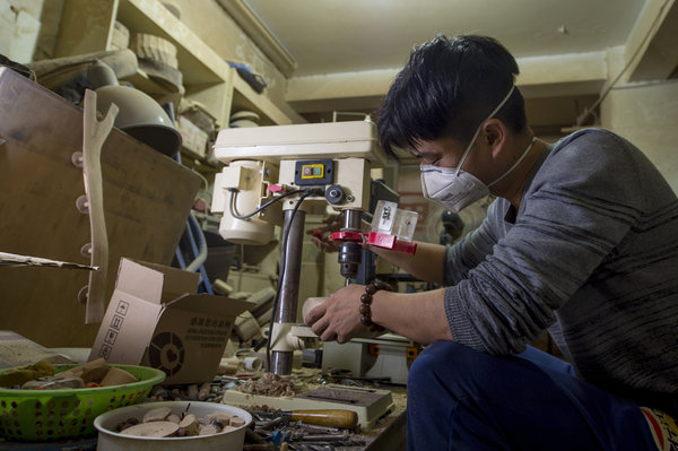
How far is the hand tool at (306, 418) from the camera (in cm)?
66.0
